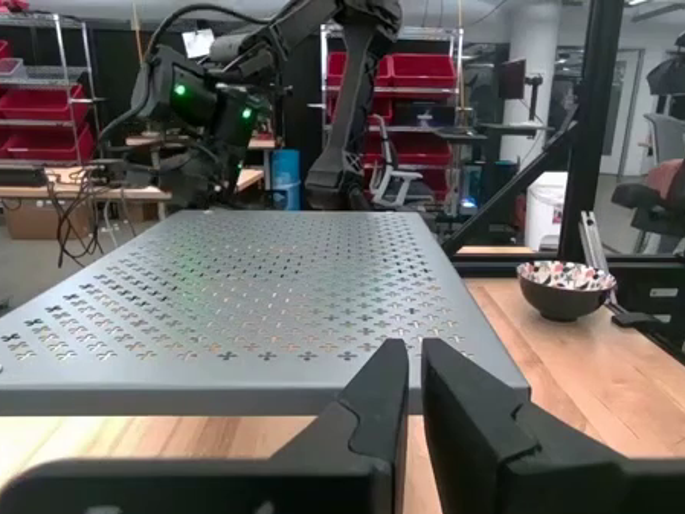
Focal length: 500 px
the grey perforated tray near (226, 319) offset from gripper (L/R) - left by 3.1 in
depth of the grey perforated tray near (226, 319) - 9.2 in
